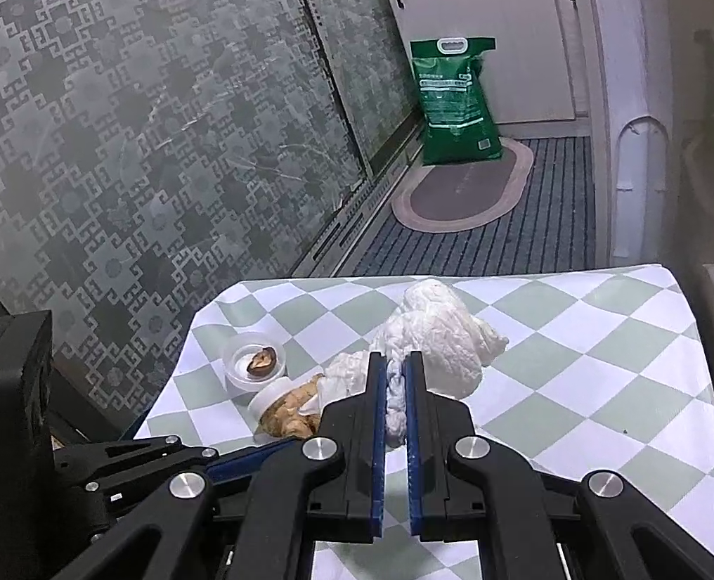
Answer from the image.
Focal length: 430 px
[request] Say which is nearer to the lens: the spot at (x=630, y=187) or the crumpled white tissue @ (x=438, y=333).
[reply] The crumpled white tissue @ (x=438, y=333).
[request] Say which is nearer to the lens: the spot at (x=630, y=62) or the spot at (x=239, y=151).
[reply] The spot at (x=630, y=62).
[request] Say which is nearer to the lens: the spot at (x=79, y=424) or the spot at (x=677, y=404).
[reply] The spot at (x=677, y=404).
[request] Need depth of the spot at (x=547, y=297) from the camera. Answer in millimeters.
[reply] 218 millimeters.
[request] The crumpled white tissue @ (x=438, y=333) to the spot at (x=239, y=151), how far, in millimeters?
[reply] 736 millimeters.
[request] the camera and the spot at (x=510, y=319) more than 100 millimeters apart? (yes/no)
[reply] Yes.
